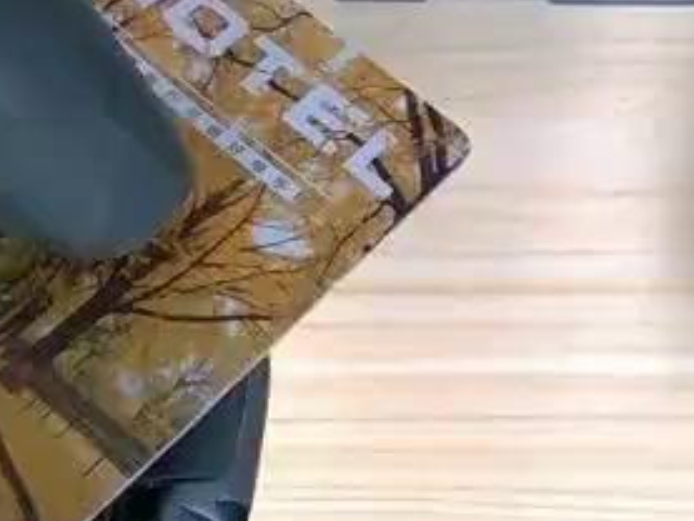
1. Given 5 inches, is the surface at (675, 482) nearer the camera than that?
no
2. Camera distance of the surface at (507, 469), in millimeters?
250 millimeters
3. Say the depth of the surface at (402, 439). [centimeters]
24.7 centimeters
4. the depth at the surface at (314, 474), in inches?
9.9 inches
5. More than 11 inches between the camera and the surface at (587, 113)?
no
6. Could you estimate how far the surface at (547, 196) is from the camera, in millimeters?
222 millimeters
